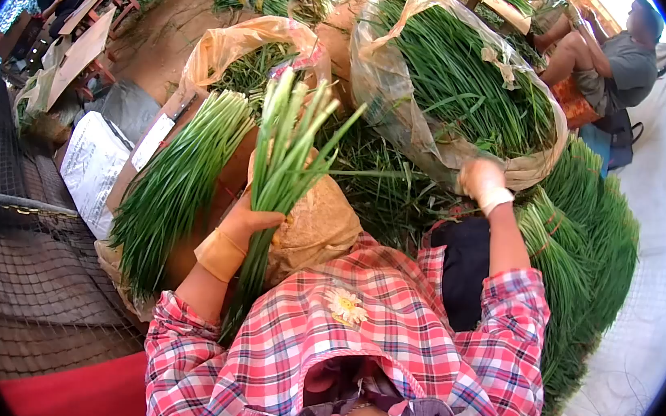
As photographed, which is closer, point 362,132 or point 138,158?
point 138,158

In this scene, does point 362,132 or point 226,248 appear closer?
point 226,248

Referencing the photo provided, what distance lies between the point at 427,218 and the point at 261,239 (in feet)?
1.81

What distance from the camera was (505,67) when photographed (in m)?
0.40

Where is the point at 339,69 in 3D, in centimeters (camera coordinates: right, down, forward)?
(2.7, -51.7, 82.2)

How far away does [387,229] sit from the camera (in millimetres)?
732

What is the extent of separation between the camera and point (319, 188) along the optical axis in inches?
17.52

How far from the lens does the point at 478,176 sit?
359mm

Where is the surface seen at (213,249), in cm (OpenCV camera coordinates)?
(-16.0, 5.7, 30.4)

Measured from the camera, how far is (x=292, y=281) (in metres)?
0.33

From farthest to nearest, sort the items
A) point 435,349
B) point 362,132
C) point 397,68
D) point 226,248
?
point 362,132
point 397,68
point 226,248
point 435,349

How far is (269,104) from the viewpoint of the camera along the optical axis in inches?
12.31

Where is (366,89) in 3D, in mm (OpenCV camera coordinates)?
(90, -315, 603)

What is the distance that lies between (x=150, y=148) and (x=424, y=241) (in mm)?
851

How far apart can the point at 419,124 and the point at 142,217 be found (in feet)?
2.17

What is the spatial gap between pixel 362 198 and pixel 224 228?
0.48 m

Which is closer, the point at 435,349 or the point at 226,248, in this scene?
the point at 435,349

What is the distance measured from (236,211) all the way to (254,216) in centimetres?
2.8

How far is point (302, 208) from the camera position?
0.42m

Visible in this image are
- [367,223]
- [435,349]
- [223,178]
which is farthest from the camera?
[367,223]

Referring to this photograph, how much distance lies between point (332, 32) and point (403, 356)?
3.627ft

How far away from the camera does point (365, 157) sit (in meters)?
0.78

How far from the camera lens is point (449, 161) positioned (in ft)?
1.75
